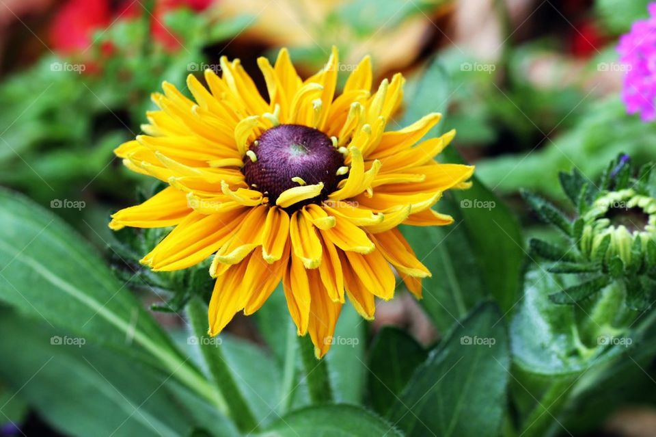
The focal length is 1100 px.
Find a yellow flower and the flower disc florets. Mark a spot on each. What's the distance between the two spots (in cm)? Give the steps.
Yellow flower: at (290, 191), depth: about 23.6 cm
Flower disc florets: at (292, 162), depth: about 24.4 cm
Offset across the image: about 0.7 cm
Depth offset = 24.4 - 23.6 = 0.8 cm
Distance = sqrt(offset across the image^2 + depth offset^2) = sqrt(0.7^2 + 0.8^2) = 1.1 cm
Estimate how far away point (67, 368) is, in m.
0.34
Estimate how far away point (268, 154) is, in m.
0.25
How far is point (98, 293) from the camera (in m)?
0.31
